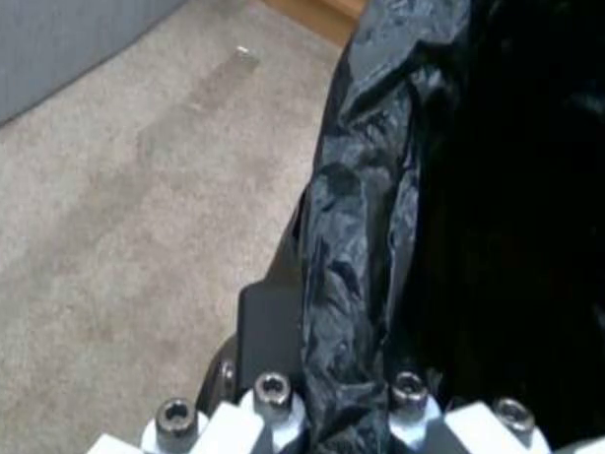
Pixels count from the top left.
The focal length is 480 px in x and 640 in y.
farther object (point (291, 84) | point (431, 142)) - point (291, 84)
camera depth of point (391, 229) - 11 cm
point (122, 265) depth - 51 cm
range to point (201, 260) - 56 cm
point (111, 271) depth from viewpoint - 50 cm
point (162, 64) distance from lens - 78 cm
